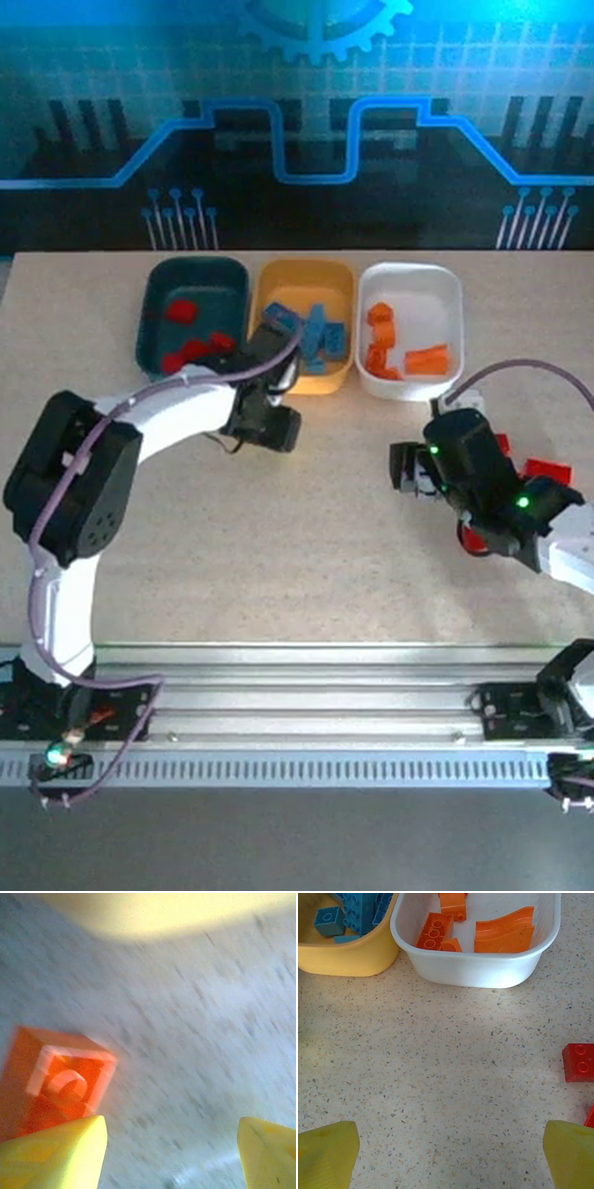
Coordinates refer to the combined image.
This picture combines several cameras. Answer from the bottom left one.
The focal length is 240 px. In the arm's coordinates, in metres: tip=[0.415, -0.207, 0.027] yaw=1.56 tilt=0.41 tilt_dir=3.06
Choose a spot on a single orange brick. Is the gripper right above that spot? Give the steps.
Single orange brick: at (52, 1085)
Where the gripper would land: (170, 1114)
Offset right in the picture: about -0.043 m
Offset up in the picture: about 0.019 m
Picture right, in the arm's axes = (cos(yaw), sin(yaw)) = (cos(1.56), sin(1.56)) = (0.011, 1.000)
Picture up, in the arm's axes = (-sin(yaw), cos(yaw)) = (-1.000, 0.011)
Move = offset right * picture right + offset up * picture up = -0.043 * (0.011, 1.000) + 0.019 * (-1.000, 0.011) = (-0.019, -0.043) m
New position = tip + move = (0.415, -0.207) + (-0.019, -0.043) = (0.396, -0.250) m
Length of the move = sqrt((-0.019)^2 + (-0.043)^2) = 0.047 m
Lined up (within 0.02 m)? 0.047 >= 0.02, so no
